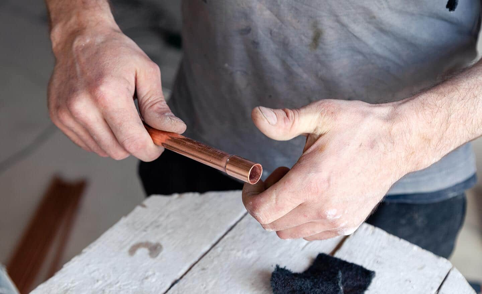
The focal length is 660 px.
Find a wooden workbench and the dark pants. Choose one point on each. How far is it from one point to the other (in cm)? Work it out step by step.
Wooden workbench: pixel (235, 255), depth ≈ 67.5 cm
Dark pants: pixel (387, 215), depth ≈ 81.9 cm
Gap across the image ≈ 18.8 cm
Depth gap = 81.9 − 67.5 = 14.4 cm
Straight-line distance = √(gap across the image² + depth gap²) = √(18.8² + 14.4²) = 23.7 cm
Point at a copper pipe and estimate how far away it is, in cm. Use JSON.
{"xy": [208, 155], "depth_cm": 62.3}
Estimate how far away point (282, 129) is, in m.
0.597
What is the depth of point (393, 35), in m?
0.724
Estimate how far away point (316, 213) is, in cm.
61.7
